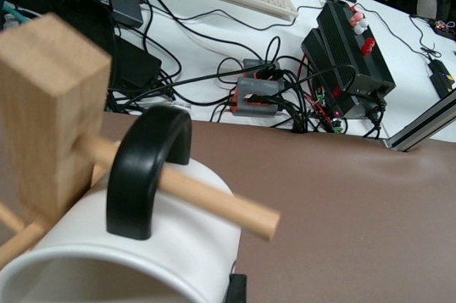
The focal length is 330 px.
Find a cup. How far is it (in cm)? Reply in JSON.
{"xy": [86, 276], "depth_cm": 16.9}
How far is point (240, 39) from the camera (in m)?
0.756
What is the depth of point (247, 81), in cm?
61.6
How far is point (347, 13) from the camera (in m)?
0.802
